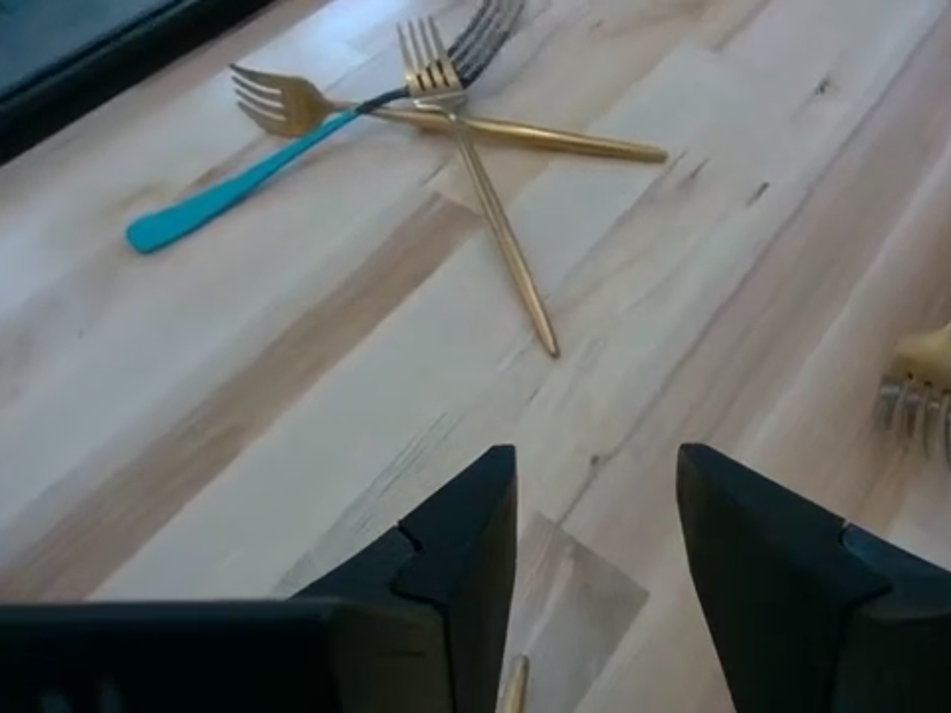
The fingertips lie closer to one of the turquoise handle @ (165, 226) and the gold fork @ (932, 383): the gold fork.
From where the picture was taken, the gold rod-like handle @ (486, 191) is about 26.5 cm away.
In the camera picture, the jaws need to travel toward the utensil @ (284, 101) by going up.
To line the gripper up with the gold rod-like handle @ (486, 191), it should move 3.3 cm to the left and 3.2 cm up.
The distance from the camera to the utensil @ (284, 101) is 29.7 cm.
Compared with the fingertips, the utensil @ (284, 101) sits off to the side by 13.0 cm to the left.
